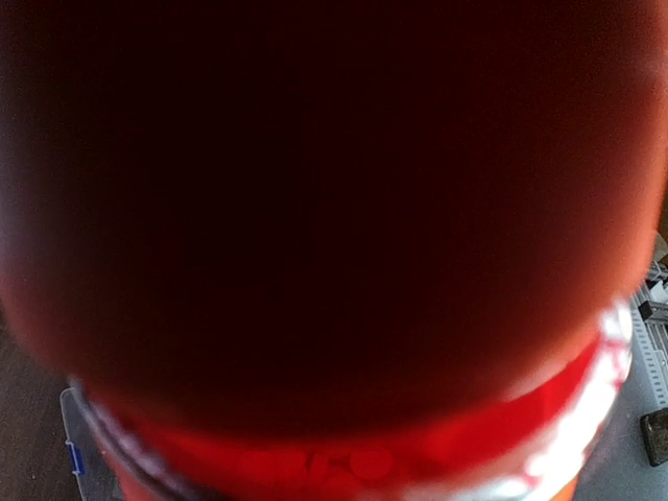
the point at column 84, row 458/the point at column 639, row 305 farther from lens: The point at column 639, row 305.
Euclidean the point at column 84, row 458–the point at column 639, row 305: 827 mm.
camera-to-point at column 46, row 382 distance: 255 mm.
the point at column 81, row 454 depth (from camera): 226 mm.
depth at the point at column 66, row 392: 257 mm.
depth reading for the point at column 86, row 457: 226 mm.
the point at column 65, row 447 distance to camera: 225 mm.
